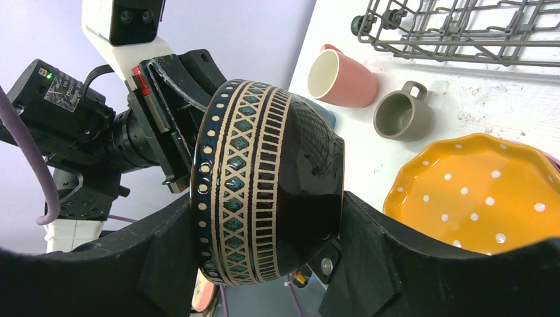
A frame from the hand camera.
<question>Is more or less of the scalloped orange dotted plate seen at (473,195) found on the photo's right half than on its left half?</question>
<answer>More.</answer>
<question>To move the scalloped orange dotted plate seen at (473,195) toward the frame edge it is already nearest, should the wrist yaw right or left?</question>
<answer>Left.</answer>
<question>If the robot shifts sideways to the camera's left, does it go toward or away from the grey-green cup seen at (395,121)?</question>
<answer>Away from.</answer>
